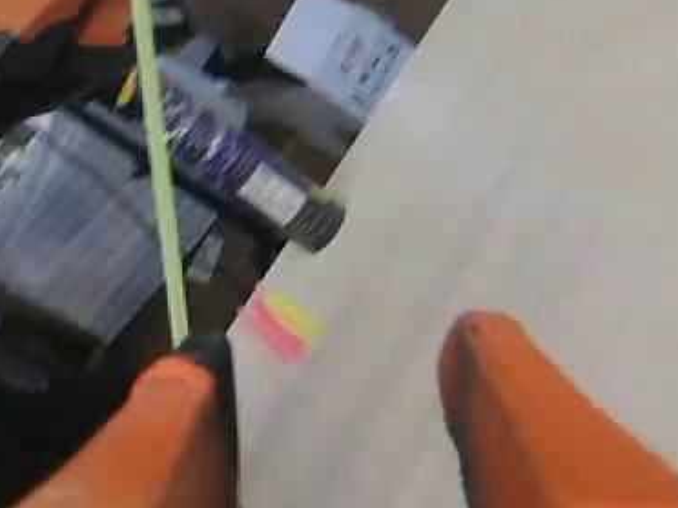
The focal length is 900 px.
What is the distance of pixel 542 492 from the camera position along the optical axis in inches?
3.26

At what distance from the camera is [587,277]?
0.59 m

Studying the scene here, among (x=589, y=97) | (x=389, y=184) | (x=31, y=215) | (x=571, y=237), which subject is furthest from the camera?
(x=31, y=215)

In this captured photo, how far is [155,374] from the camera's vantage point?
10.2 cm

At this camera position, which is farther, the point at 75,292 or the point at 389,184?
the point at 75,292

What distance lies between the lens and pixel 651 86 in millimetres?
660

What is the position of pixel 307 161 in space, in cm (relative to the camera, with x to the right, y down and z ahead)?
(-8.3, -24.0, 230.8)

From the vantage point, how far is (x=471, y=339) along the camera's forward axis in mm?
114

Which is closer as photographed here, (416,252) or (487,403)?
(487,403)

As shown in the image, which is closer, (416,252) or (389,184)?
(416,252)

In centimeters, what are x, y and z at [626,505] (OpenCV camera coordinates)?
(2.4, 2.1, 7.9)

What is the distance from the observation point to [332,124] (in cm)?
225.5

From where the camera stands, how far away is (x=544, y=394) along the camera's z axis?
10.0 cm

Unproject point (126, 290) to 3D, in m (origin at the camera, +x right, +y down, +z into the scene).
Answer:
(-0.470, 0.079, 2.015)

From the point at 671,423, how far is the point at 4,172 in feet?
5.59

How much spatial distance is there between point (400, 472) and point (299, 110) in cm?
173.0

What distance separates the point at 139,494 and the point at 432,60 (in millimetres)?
1032

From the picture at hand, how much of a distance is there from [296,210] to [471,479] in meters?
0.81

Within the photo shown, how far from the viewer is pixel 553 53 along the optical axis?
0.82m

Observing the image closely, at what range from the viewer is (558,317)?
0.59 meters

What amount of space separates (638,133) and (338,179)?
0.49 m

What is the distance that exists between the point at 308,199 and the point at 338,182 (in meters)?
0.16

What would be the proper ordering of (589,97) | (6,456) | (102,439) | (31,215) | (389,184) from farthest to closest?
(31,215)
(6,456)
(389,184)
(589,97)
(102,439)
